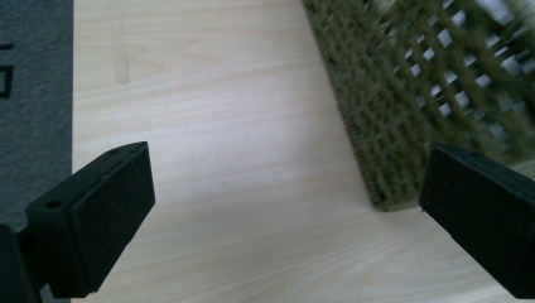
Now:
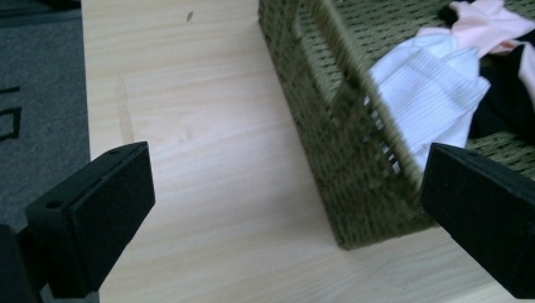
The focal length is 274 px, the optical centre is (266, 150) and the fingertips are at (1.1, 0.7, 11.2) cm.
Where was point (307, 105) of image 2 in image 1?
[347, 29]
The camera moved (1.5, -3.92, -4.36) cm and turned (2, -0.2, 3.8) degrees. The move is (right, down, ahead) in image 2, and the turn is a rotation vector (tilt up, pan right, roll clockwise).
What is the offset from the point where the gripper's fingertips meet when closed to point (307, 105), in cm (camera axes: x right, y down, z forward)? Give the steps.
In image 1: (347, 29)
Lens distortion: small
Without the rotation = (347, 29) rotated by (-2, 0.2, -3.8) degrees = (339, 35)
Shift in y = 35 - 105 = -70 px
Pixels from centre = 35 - 150 = -115 px
Depth = (focal length * move down - pixels from centre * move ahead) / shift = (274 * (-3.92) - (-115) * (-4.36)) / (-70) = (-1074.08 - 501.4) / (-70) = -1575.48 / (-70) = 22.5 cm
Right of the camera = (x - centre x) * depth / focal length = (307 - 266) * 22.5 / 274 = 3.4 cm
Down from the camera = (y - centre y) * depth / focal length = (105 - 150) * 22.5 / 274 = -3.7 cm
Offset = (right, down, depth) - fingertips = (3.4, -3.7, 22.5) - (1.1, 0.7, 11.2) = (2.3, -4.4, 11.3) cm
Between the fingers? no
